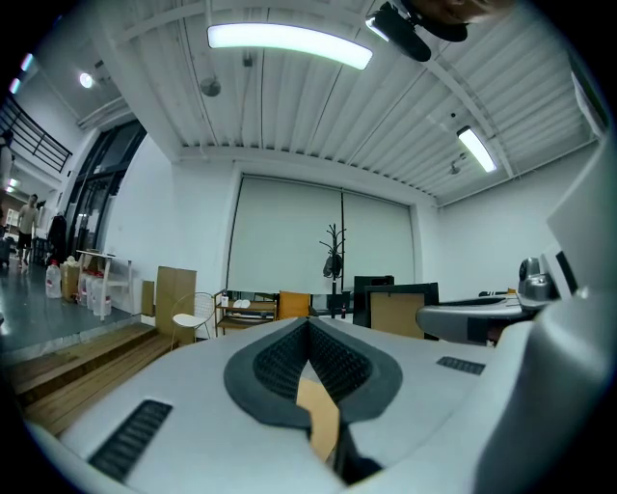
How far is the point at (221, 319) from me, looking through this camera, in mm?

1491 mm.

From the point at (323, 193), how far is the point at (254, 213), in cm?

120.1 cm.

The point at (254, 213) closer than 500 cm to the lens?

Yep.

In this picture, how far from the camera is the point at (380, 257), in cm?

250.4 cm.

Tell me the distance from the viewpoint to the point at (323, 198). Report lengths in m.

2.419 m.

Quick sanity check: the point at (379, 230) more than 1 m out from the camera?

Yep.

